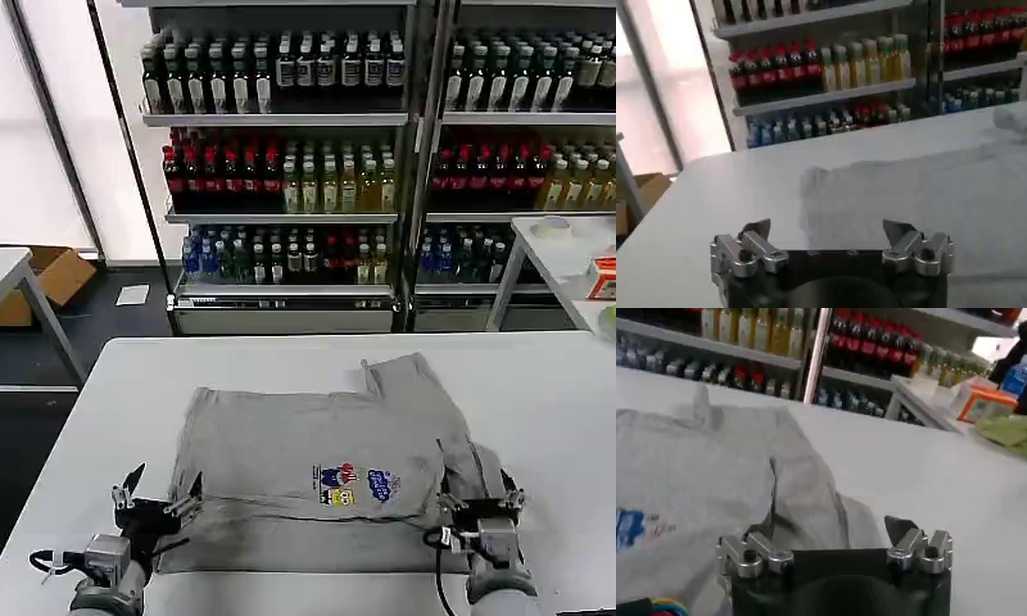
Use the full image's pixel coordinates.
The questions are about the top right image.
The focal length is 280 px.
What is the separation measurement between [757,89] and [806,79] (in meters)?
0.242

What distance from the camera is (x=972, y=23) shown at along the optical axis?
4.290 ft

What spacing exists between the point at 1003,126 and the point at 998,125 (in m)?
0.010

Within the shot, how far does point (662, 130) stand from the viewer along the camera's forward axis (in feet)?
6.357

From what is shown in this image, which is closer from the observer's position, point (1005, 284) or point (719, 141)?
point (1005, 284)

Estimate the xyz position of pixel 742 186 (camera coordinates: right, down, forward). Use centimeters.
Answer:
(-13.1, 5.3, 44.8)

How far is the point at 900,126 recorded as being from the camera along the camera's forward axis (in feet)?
1.943

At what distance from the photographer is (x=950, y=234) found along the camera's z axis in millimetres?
285

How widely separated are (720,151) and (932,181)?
1.922 m

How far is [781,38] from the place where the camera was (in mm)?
1510

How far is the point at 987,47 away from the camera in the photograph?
1338 millimetres

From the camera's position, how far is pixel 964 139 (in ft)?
1.608

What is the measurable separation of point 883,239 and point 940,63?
1.115 meters

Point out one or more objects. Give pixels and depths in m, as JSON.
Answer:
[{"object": "shirt", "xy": [961, 192], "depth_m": 0.350}]

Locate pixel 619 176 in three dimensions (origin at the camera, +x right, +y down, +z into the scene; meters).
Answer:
(-0.746, 0.081, 0.979)

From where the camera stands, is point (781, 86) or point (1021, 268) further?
point (781, 86)

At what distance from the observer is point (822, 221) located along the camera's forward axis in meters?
0.334

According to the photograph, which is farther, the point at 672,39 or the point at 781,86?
the point at 672,39
